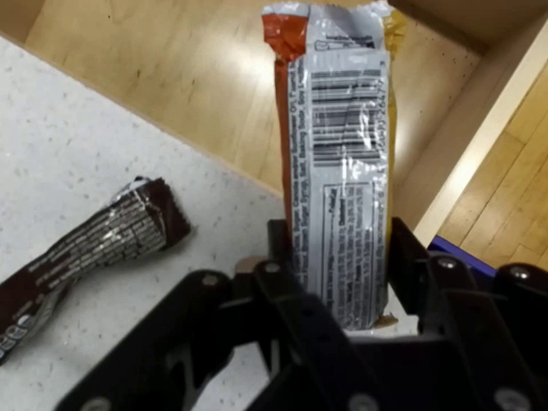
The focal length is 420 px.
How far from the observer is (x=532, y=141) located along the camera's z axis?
100.5 centimetres

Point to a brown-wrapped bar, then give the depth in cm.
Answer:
(78, 263), 17.3 cm

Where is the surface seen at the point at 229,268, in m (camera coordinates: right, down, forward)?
(-0.022, 0.030, 0.202)

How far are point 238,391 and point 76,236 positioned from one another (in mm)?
109

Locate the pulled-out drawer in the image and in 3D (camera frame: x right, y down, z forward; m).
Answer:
(164, 68), at (-0.093, -0.116, 0.348)

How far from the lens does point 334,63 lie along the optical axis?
0.14 metres

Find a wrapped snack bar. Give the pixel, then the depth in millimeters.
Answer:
(338, 125), 139 millimeters

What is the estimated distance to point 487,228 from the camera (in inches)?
40.56

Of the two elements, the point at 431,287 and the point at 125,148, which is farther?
the point at 125,148

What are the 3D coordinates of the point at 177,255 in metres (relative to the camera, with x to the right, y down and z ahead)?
(-0.048, 0.024, 0.203)

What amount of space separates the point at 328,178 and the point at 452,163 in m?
0.15

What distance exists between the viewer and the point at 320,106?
0.14m

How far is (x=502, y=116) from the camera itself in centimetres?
24.8

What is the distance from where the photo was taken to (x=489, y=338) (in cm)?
8.6

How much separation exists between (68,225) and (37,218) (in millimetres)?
16

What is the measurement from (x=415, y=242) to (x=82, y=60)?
12.92 inches

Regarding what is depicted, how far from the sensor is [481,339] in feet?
0.28

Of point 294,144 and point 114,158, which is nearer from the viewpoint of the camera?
point 294,144

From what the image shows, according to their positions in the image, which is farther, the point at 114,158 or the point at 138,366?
the point at 114,158

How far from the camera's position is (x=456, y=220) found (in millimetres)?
1033
